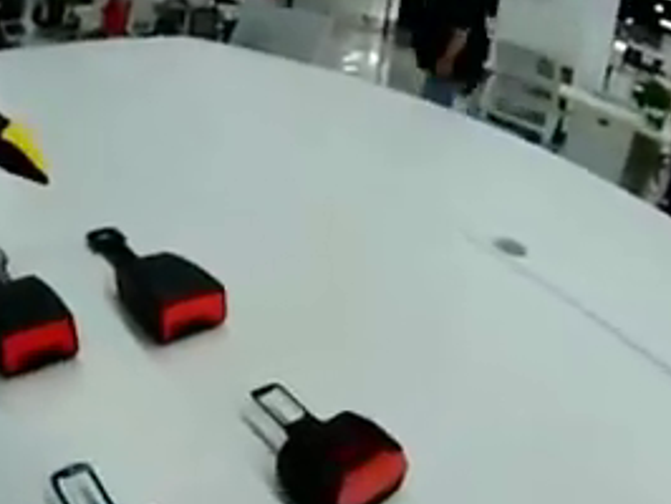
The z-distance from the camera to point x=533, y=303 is 46.1 cm.
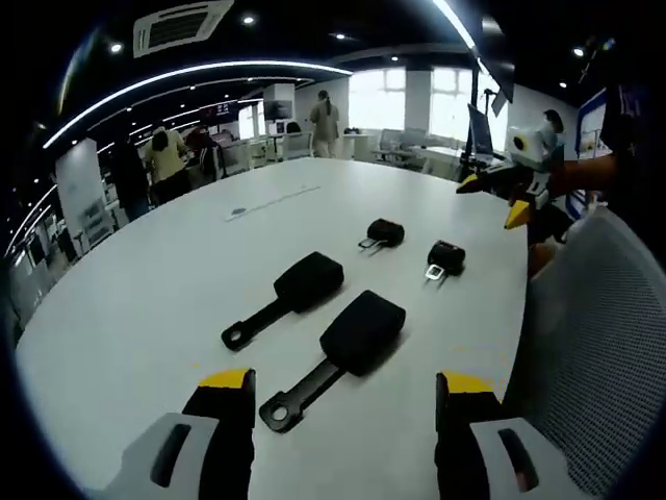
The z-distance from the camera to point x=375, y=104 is 402.5 cm.
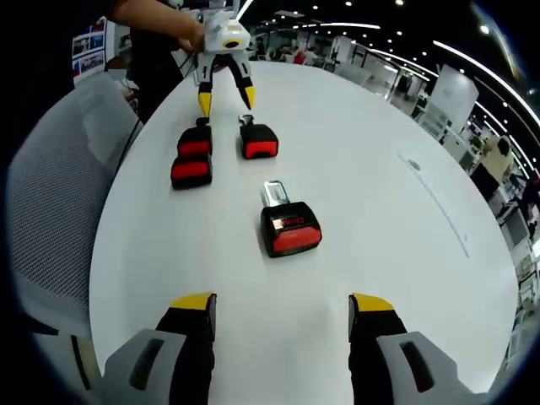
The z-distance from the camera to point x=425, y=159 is 38.7 cm.
